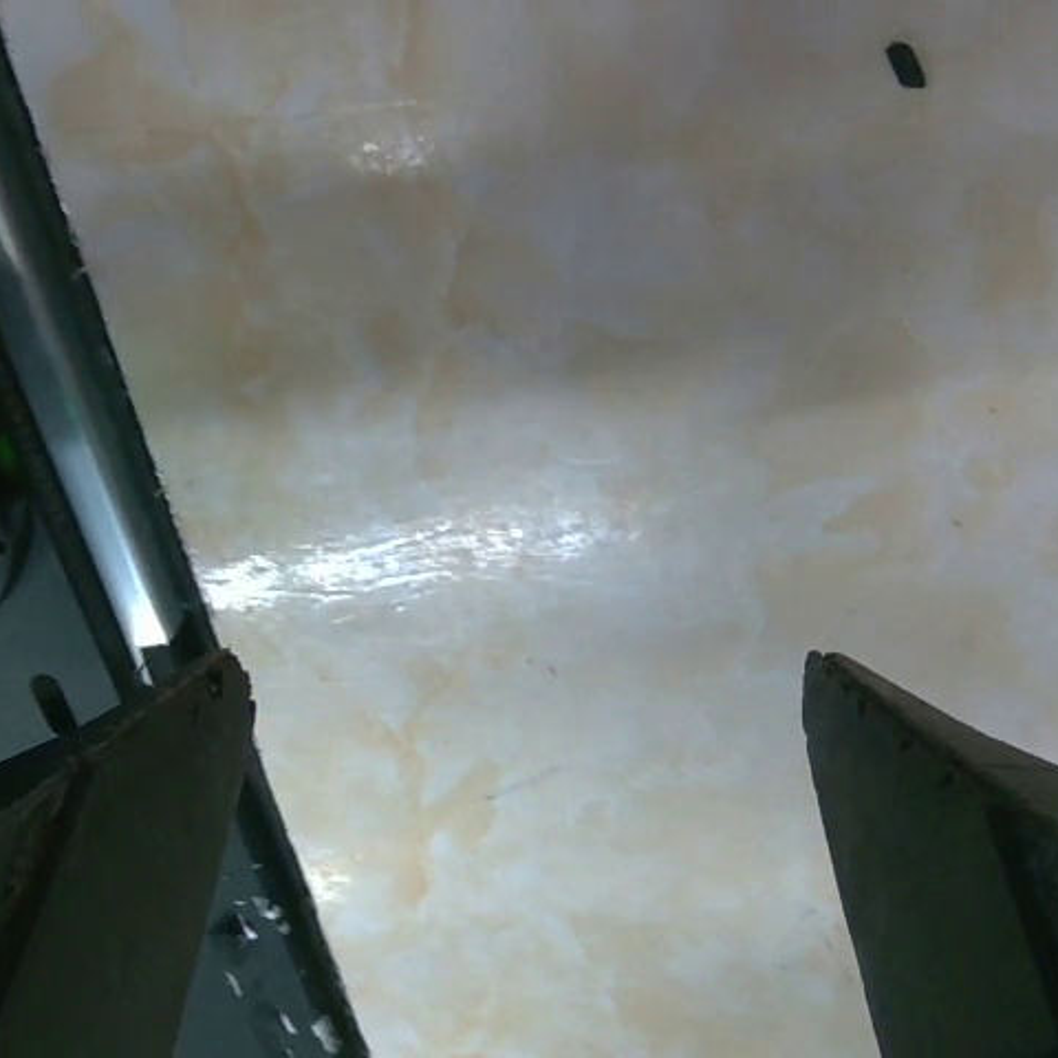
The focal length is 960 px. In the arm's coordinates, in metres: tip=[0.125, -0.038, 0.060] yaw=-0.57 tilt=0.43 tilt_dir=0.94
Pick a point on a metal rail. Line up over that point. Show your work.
Metal rail: pixel (67, 419)
Where the gripper would land: (512, 514)
Offset right in the picture ≈ -0.087 m
Offset up in the picture ≈ 0.021 m
Picture right, in the arm's axes = (cos(yaw), sin(yaw)) = (cos(-0.57), sin(-0.57)) = (0.842, -0.540)
Picture up, in the arm's axes = (-sin(yaw), cos(yaw)) = (0.540, 0.842)
Move = offset right × picture right + offset up × picture up = -0.087 × (0.842, -0.540) + 0.021 × (0.540, 0.842) = (-0.062, 0.065) m
Goal = tip + move = (0.125, -0.038) + (-0.062, 0.065) = (0.063, 0.027) m
Length of the move = √((-0.062)² + 0.065²) = 0.090 m
Lined up to begin with (within 0.02 m)? 0.090 ≥ 0.02, so no
